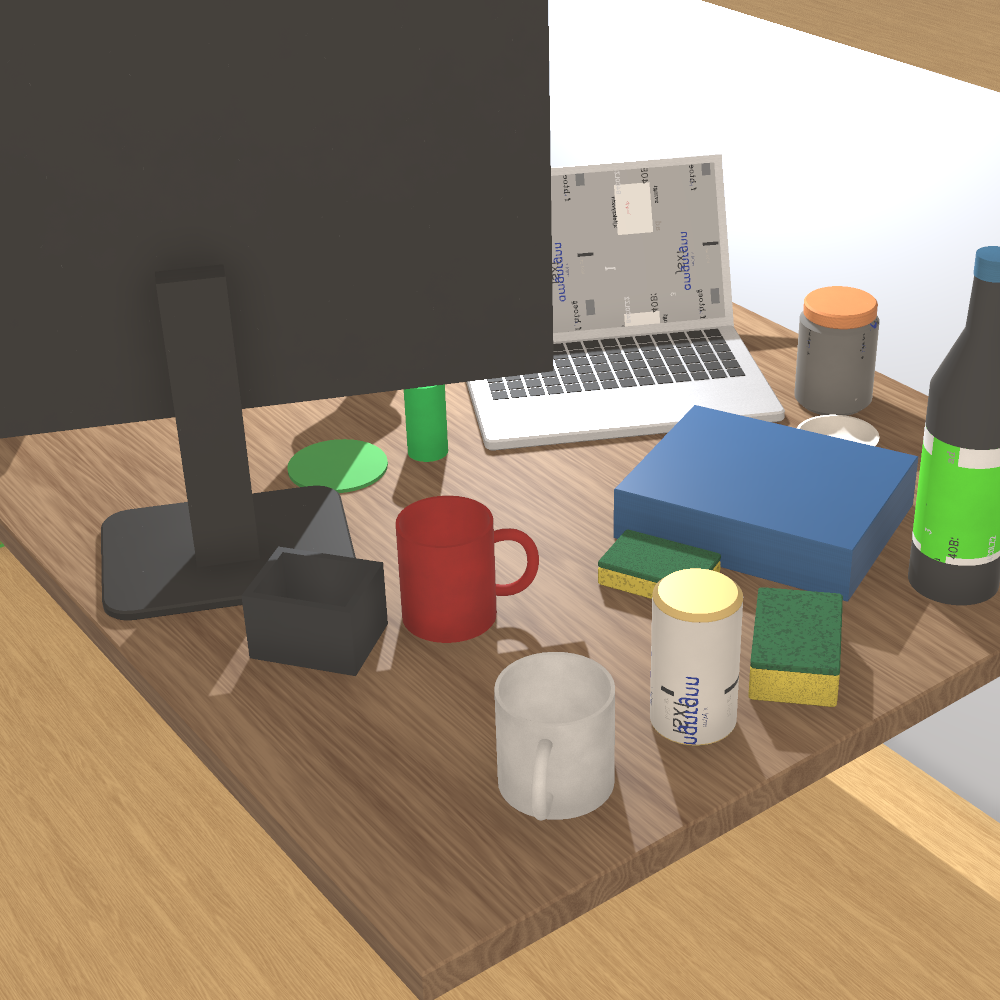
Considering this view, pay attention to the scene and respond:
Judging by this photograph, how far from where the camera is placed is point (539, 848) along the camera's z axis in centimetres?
120.8

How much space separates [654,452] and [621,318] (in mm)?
331

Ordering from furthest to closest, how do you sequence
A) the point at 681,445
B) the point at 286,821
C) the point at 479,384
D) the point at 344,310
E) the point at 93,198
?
the point at 479,384 → the point at 681,445 → the point at 344,310 → the point at 93,198 → the point at 286,821

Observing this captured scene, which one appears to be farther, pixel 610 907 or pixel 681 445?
pixel 610 907

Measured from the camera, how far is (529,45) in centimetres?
135.4

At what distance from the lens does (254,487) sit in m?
1.638

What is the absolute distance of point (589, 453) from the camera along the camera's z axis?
1.674m

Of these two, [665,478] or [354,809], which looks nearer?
[354,809]

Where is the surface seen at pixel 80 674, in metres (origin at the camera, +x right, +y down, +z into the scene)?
(-0.605, 0.252, 2.487)

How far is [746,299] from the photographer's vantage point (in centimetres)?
222.9

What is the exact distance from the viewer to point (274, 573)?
1416 millimetres

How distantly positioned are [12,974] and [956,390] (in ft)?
4.251

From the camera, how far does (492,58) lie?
135.3cm

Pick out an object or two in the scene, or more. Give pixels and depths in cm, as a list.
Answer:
- bin (315, 623): 136.6 cm
- sponge (649, 562): 146.5 cm

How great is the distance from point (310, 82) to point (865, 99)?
83.9 centimetres

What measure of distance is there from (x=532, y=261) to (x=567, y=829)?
491mm

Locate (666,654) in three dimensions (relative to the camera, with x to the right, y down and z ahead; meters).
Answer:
(0.122, 0.113, 1.260)

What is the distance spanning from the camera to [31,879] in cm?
213.2
